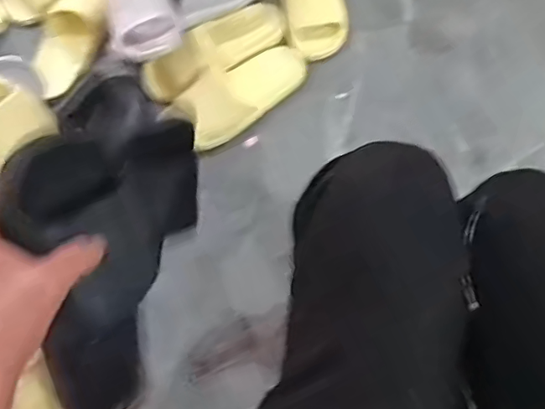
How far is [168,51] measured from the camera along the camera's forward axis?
89.3 centimetres

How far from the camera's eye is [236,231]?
0.893 m

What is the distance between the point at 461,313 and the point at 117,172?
0.987 feet

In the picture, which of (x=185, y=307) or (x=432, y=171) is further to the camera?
(x=185, y=307)

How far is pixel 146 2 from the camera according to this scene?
2.938ft

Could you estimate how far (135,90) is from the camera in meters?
0.916

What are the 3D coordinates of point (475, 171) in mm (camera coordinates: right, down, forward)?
(338, -55, 899)

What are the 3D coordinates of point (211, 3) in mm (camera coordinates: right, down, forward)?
(-106, -349, 939)

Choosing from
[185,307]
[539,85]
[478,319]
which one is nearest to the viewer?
[478,319]

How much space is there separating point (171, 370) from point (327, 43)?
24.03 inches

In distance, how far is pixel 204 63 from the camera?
2.934 ft

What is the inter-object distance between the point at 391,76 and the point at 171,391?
0.646m

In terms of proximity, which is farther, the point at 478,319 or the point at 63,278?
the point at 478,319

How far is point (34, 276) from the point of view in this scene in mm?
328

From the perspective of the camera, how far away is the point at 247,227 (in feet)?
2.941

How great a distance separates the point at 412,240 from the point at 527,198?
0.103 meters

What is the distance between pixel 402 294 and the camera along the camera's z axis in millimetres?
452

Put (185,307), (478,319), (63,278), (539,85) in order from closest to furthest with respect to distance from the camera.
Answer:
(63,278) < (478,319) < (185,307) < (539,85)

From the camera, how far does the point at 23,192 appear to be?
1.139ft

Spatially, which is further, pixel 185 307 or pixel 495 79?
pixel 495 79

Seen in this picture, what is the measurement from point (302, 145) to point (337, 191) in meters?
0.461

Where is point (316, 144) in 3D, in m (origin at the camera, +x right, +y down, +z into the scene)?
(0.075, -0.102, 0.917)
